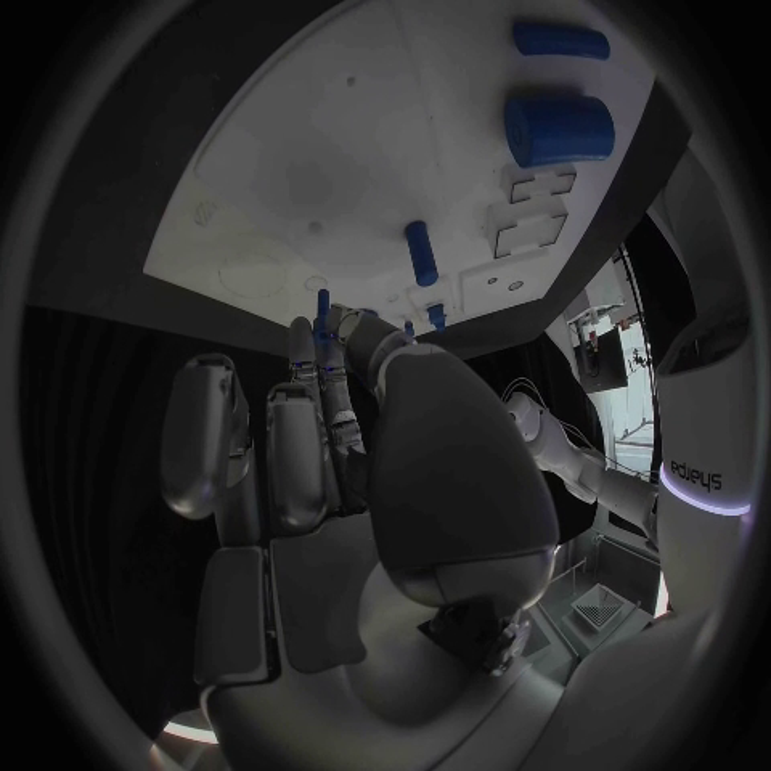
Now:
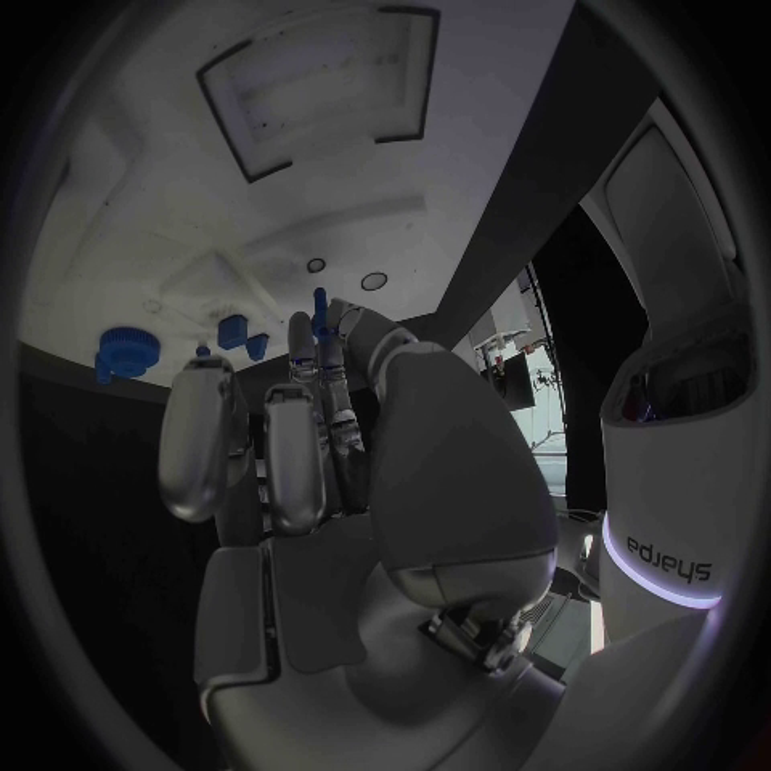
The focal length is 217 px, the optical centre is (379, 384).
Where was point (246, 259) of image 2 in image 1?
[461, 277]
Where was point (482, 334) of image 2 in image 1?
[576, 310]
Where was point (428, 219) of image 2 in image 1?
[547, 255]
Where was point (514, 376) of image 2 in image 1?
[608, 354]
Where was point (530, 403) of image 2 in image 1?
[623, 384]
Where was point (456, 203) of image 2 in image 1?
[561, 247]
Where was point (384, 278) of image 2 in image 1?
[520, 283]
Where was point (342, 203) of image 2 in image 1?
[513, 255]
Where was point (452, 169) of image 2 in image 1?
[560, 236]
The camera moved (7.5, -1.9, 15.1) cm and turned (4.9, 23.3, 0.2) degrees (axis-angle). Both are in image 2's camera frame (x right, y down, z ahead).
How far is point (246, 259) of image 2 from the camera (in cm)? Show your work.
Match in image 1: (461, 277)
Lens distortion: too large to triangulate
Estimated depth ≈ 10.9 cm
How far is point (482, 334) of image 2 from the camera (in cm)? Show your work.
Match in image 1: (576, 310)
Lens distortion: too large to triangulate
Estimated depth ≈ 156.7 cm
